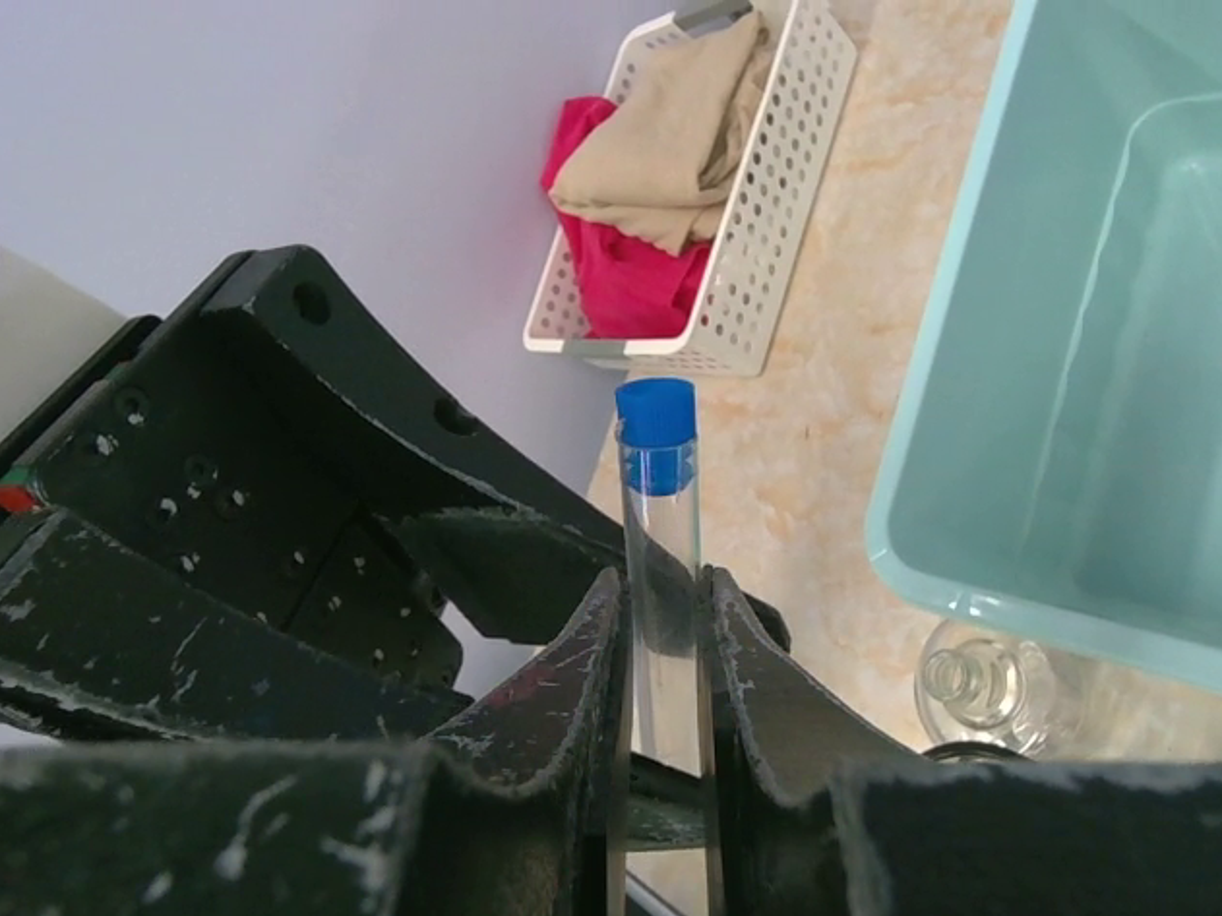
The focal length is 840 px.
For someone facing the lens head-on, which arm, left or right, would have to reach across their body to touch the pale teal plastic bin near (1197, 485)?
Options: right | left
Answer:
right
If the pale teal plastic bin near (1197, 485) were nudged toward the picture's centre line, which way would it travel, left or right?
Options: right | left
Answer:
left
